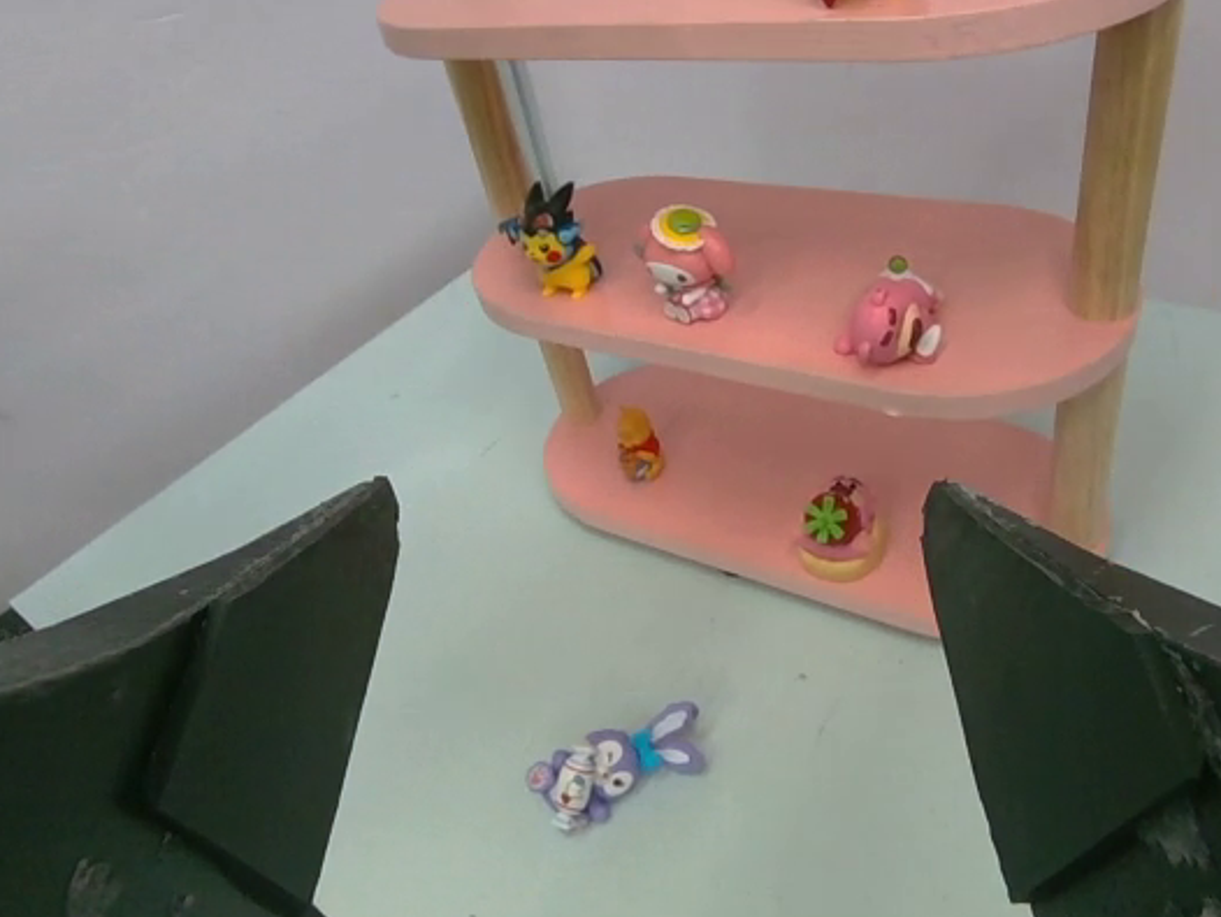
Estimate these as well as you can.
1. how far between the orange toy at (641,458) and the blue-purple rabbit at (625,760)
20.8 centimetres
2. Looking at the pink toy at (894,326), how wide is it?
4.2 centimetres
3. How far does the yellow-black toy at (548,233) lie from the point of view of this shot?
49.6 centimetres
